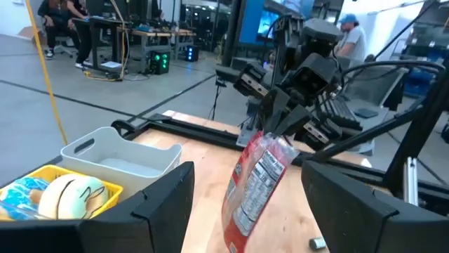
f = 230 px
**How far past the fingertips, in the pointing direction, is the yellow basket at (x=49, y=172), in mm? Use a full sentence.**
Looking down the gripper's axis, the fingertips are behind the yellow basket by 245 mm.

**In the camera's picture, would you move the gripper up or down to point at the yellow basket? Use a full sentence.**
Judging by the wrist camera, the tool tip reaches alignment with the yellow basket by moving down.

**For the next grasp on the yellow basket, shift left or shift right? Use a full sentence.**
Relative to the end effector, the yellow basket falls on the left.

